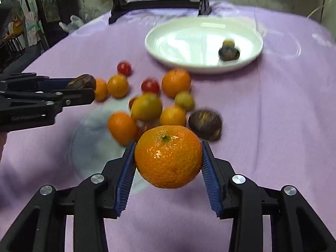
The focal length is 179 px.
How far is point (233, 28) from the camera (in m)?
0.408
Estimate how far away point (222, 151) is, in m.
0.202
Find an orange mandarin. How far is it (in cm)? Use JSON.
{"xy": [168, 156], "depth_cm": 9.6}
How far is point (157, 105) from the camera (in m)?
0.223
